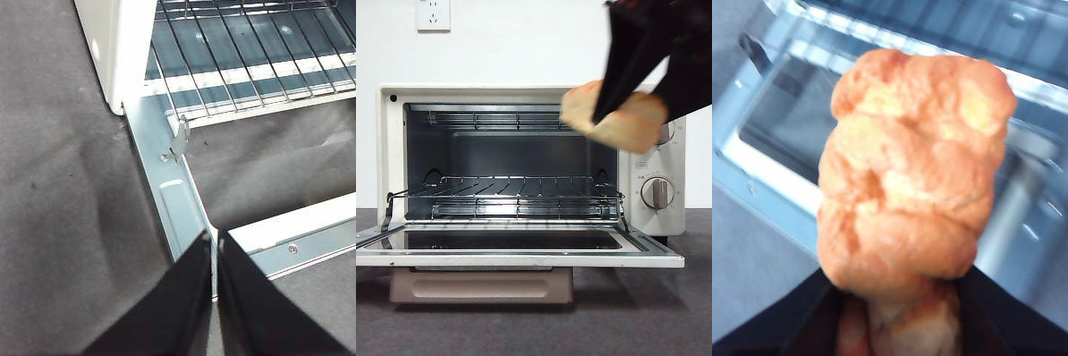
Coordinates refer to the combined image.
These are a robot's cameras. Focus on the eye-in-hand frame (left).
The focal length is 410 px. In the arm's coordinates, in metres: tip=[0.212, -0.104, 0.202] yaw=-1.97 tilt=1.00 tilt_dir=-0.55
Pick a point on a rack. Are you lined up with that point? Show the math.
Rack: pixel (270, 37)
Going straight down, the gripper lands at: (153, 339)
Offset right in the picture ≈ 0.100 m
Offset up in the picture ≈ 0.307 m
Picture right, in the arm's axes = (cos(yaw), sin(yaw)) = (cos(-1.97), sin(-1.97)) = (-0.389, -0.921)
Picture up, in the arm's axes = (-sin(yaw), cos(yaw)) = (0.921, -0.389)
Move = offset right × picture right + offset up × picture up = 0.100 × (-0.389, -0.921) + 0.307 × (0.921, -0.389) = (0.244, -0.212) m
New position = tip + move = (0.212, -0.104) + (0.244, -0.212) = (0.456, -0.316) m
Distance to move = √(0.244² + (-0.212)²) = 0.323 m
Lined up (within 0.02 m)? 0.323 ≥ 0.02, so no
